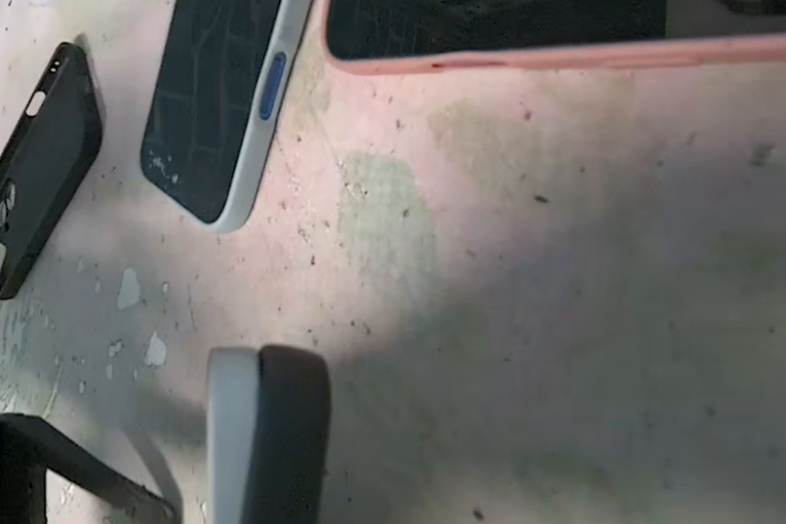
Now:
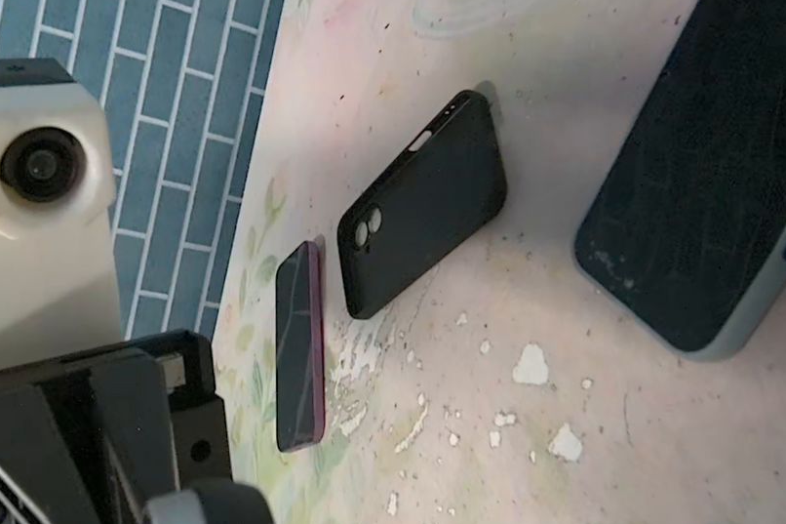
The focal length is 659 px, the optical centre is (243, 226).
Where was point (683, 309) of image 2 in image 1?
[211, 187]
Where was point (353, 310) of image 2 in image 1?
[1, 294]
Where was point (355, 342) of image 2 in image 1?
[5, 326]
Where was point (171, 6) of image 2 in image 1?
out of view
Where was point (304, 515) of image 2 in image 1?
out of view
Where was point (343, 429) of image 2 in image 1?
hidden
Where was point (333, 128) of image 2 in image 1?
out of view
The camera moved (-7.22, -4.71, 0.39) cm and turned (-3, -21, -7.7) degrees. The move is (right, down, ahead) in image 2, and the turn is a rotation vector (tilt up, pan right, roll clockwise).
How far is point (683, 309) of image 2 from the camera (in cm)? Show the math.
Same point in image 1: (211, 187)
Lens distortion: small
Corrected for the turn = (211, 187) rotated by (3, 21, 7.7) degrees = (468, 162)
Parallax in x = 468 − 683 = -215 px
Pixels from centre = 468 − 243 = 225 px
Depth = (focal length × move right − pixels from centre × move ahead) / parallax = (659 × (-7.22) − 225 × 0.39) / (-215) = (-4757.98 − 87.75) / (-215) = -4845.73 / (-215) = 22.5 cm
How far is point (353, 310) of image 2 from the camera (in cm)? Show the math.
Same point in image 1: (1, 294)
Lens distortion: small
Corrected for the turn = (1, 294) rotated by (3, 21, 7.7) degrees = (248, 241)
Parallax in x = 248 − 353 = -105 px
Pixels from centre = 248 − 243 = 5 px
Depth = (focal length × move right − pixels from centre × move ahead) / parallax = (659 × (-7.22) − 5 × 0.39) / (-105) = (-4757.98 − 1.95) / (-105) = -4759.93 / (-105) = 45.3 cm
